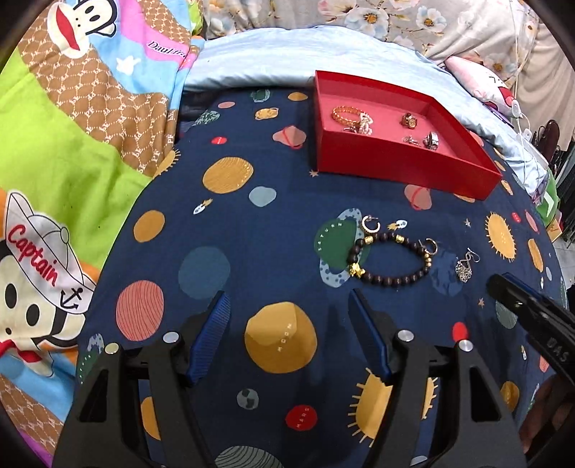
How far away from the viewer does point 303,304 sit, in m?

0.143 m

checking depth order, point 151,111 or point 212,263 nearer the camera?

point 212,263

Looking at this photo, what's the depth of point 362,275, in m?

0.153 m

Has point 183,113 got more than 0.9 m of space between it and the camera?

no

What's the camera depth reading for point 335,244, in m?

0.171 m

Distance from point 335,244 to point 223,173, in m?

0.131 m

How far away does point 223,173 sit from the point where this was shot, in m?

0.213 m

